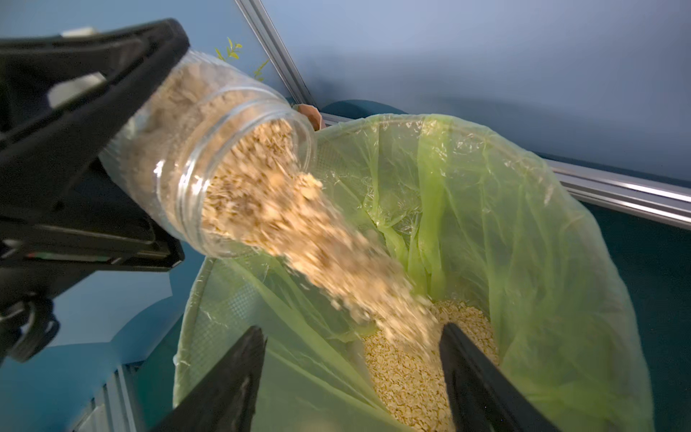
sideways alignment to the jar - Left by 5.3 centimeters.
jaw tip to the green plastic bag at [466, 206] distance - 17.5 centimeters.
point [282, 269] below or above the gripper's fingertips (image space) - Above.
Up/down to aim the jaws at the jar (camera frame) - Up.
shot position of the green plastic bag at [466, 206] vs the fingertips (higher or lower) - Higher.
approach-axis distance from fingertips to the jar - 3.5 centimeters.
